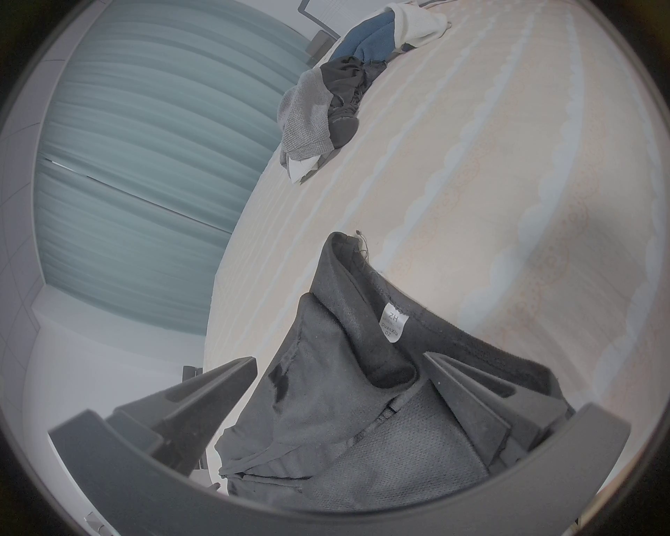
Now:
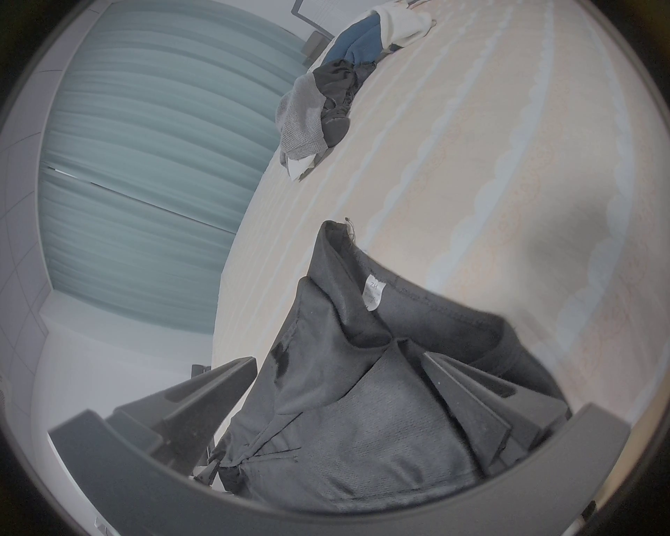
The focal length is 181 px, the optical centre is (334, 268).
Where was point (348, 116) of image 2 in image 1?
[356, 116]
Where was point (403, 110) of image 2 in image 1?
[423, 111]
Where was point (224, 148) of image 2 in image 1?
[223, 146]
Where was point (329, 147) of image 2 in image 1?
[335, 148]
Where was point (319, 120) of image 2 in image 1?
[325, 118]
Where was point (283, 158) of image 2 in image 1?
[283, 158]
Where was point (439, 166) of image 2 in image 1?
[473, 180]
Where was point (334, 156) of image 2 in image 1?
[340, 158]
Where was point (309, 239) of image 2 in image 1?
[311, 250]
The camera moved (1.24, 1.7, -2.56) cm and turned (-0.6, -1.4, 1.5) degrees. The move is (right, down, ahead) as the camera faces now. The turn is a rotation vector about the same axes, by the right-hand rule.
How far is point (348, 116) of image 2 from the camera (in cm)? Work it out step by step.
In image 1: (356, 116)
Lens distortion: too large to triangulate
Estimated depth ≈ 28.4 cm
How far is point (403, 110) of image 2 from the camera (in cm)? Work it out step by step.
In image 1: (423, 111)
Lens distortion: too large to triangulate
Estimated depth ≈ 16.7 cm
